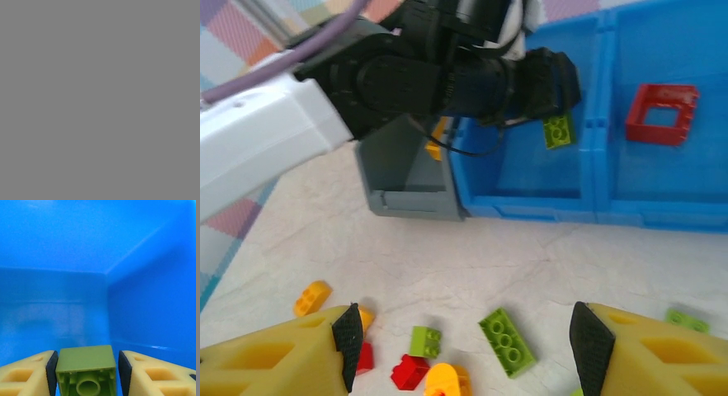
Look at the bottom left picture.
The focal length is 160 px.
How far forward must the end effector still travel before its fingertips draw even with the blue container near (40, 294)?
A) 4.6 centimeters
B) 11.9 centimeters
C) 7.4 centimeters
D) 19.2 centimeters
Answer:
C)
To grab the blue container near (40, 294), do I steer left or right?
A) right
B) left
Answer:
B)
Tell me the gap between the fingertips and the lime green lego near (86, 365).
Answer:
1.2 centimeters
